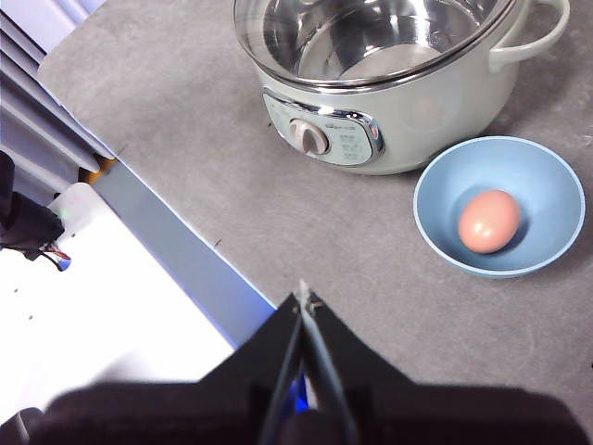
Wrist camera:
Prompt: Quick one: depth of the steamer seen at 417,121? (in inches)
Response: Around 13.2 inches.

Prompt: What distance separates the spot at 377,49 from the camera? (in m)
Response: Around 0.472 meters.

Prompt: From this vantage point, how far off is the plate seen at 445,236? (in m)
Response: Around 0.366 meters.

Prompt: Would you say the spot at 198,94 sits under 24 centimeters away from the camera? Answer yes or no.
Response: No.

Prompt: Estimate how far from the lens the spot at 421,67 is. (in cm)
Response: Around 29.9 centimeters.

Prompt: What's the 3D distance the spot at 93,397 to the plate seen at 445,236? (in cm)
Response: Around 34.6 centimeters.

